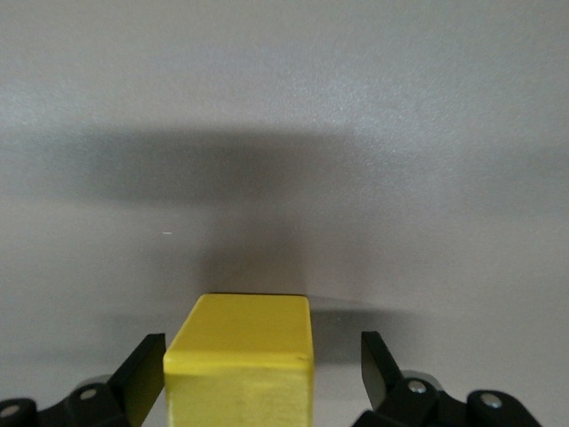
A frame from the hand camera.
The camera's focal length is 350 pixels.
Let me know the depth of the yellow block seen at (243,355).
Roughly 11.2 cm.
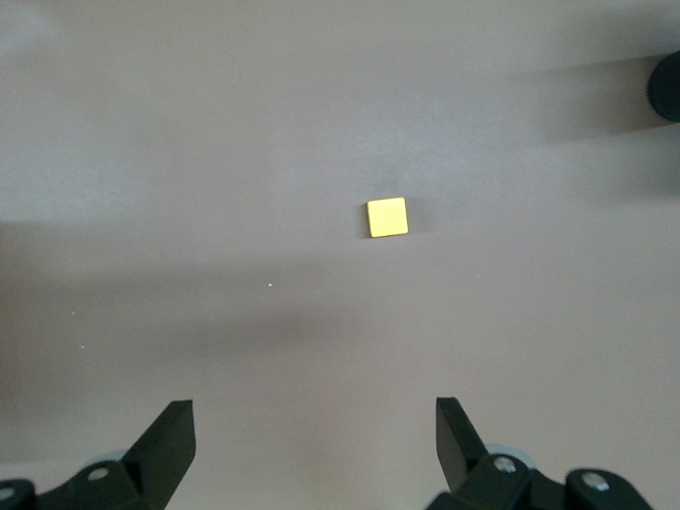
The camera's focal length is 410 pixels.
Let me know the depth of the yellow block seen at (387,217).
Roughly 57.0 cm.
